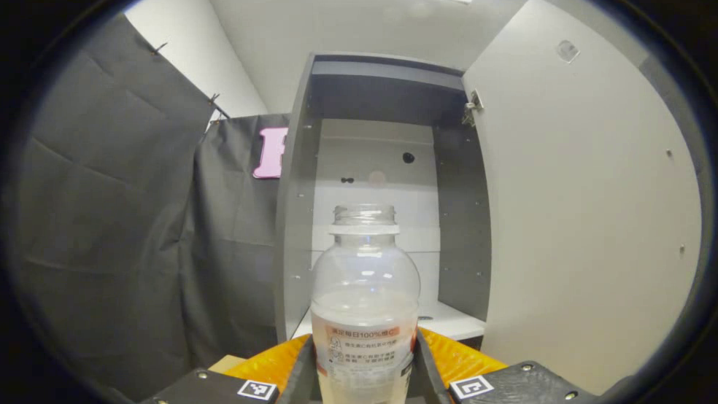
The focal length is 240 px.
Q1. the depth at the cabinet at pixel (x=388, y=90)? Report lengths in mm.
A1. About 528 mm

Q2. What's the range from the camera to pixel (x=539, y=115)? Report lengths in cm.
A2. About 24.8 cm

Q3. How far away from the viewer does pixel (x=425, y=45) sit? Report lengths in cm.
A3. About 180.5 cm

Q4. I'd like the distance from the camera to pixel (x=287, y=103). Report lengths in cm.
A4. About 289.6 cm

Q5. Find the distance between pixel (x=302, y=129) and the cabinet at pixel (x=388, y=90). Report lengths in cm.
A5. About 27.2 cm

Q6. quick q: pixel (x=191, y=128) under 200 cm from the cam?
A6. Yes

